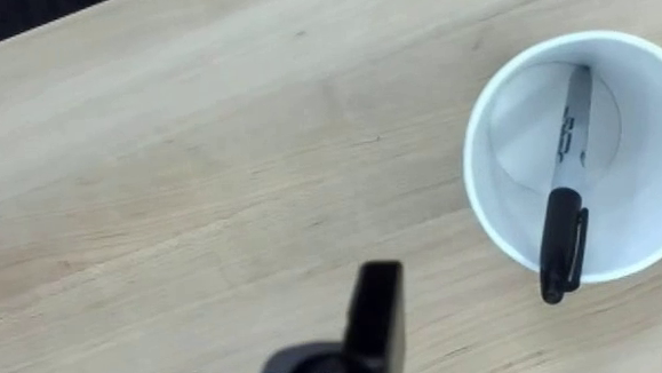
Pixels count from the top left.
What's the distance from my viewpoint to the marker @ (565, 235)? Roughly is fine.
29 cm.
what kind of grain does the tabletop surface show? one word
wood
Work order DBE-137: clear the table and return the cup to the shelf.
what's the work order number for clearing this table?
DBE-137
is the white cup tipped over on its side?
No, it's standing upright.
distance camera pixel (308, 58)
Roughly is fine.
40 cm.
The marker @ (565, 235) is how far from pixel (444, 263)? Roughly is fine.
12 cm.
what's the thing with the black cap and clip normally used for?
writing or drawing
Camera distance of pixel (334, 22)? Roughly is fine.
39 cm.
